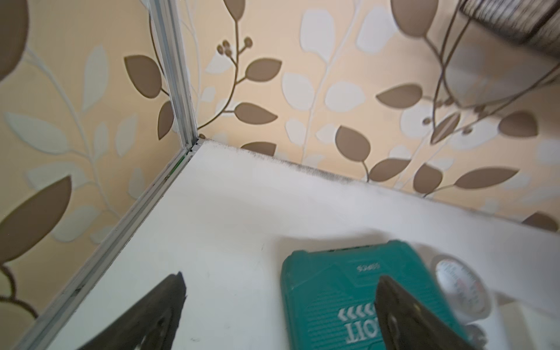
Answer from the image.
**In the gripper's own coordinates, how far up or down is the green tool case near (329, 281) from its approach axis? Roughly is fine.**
You'd move 17 cm down.

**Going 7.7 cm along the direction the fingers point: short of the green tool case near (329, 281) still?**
Yes

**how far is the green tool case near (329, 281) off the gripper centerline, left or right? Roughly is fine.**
It comes to 7 cm to the right.

